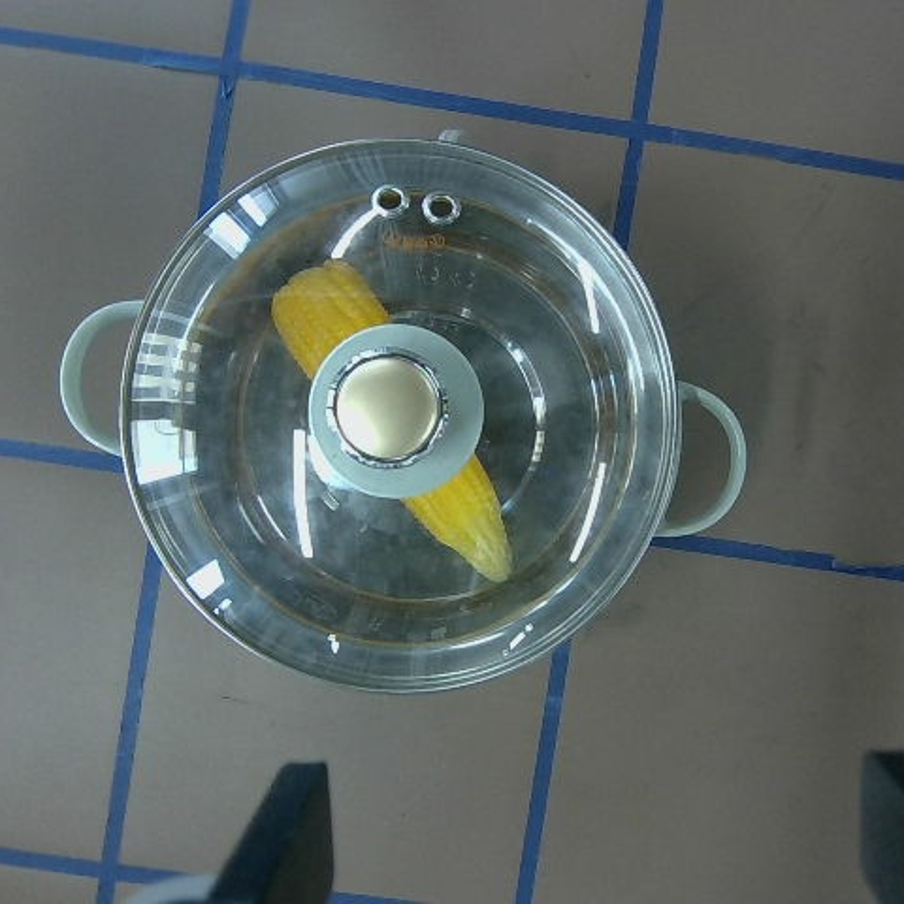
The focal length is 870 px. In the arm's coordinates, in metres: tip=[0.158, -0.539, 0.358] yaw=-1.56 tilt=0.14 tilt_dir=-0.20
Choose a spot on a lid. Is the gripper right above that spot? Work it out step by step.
Lid: at (548, 330)
Spot straight below the gripper: (538, 606)
Gap right in the image ≈ 0.008 m
Gap up in the image ≈ 0.130 m
Image right, in the arm's axes = (cos(yaw), sin(yaw)) = (cos(-1.56), sin(-1.56)) = (0.011, -1.000)
Image up, in the arm's axes = (-sin(yaw), cos(yaw)) = (1.000, 0.011)
Move = gap right * image right + gap up * image up = 0.008 * (0.011, -1.000) + 0.130 * (1.000, 0.011) = (0.130, -0.007) m
Target = tip + move = (0.158, -0.539) + (0.130, -0.007) = (0.288, -0.546) m
Length of the move = sqrt(0.130^2 + (-0.007)^2) = 0.130 m
Lined up (within 0.02 m)? 0.130 >= 0.02, so no
